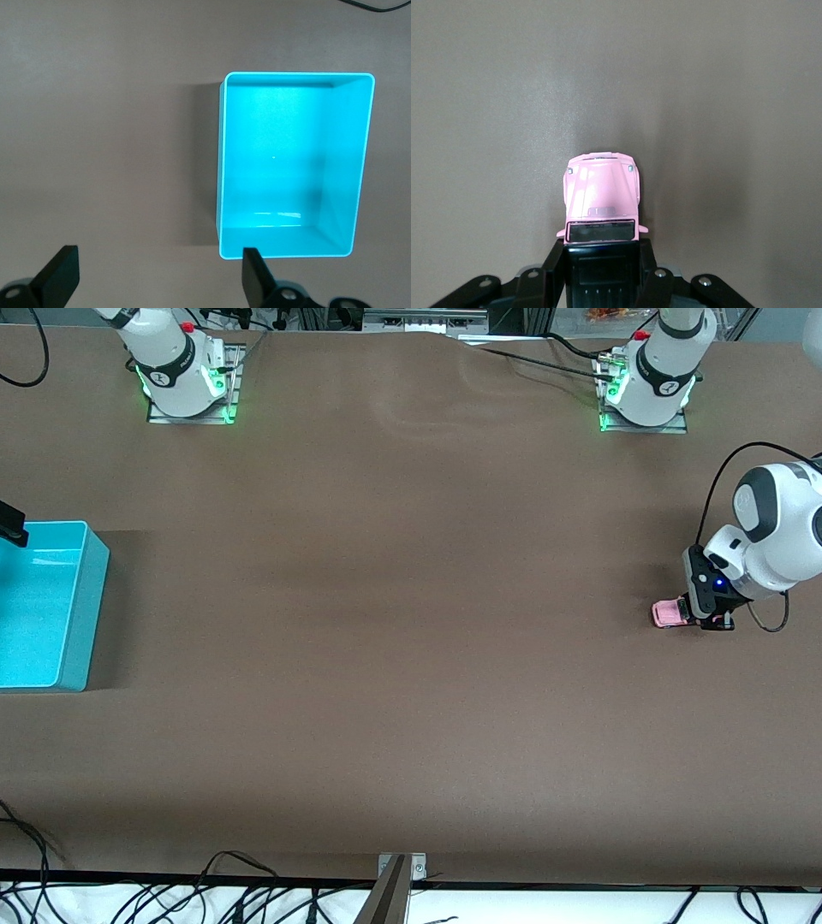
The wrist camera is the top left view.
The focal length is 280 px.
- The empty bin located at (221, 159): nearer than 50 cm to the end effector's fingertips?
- Yep
